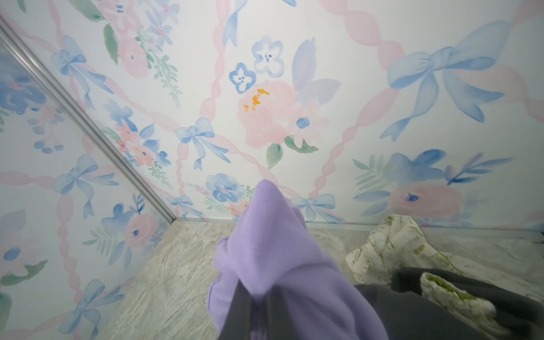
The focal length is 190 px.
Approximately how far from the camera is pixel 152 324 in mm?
570

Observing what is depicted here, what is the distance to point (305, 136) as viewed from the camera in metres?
0.469

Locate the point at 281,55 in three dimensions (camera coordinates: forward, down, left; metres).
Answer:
(0.378, -0.212, -0.046)

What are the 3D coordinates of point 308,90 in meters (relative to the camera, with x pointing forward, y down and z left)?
(0.402, -0.156, -0.105)

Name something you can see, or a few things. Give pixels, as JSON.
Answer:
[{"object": "cloth", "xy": [274, 250]}]

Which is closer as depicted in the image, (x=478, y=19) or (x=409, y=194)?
(x=478, y=19)

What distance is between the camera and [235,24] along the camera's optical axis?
0.370m

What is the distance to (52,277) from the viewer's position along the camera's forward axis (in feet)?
1.882

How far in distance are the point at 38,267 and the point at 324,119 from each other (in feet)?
2.880

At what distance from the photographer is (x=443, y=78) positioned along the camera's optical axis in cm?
32.2

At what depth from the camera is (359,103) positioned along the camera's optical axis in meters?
0.386

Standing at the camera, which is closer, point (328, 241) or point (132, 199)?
point (328, 241)

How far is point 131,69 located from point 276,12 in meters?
0.401

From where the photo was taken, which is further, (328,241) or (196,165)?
(196,165)

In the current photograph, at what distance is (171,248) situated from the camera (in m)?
0.773

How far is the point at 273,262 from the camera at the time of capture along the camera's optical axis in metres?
0.087

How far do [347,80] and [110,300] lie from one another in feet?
3.293

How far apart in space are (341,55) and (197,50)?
0.300 meters
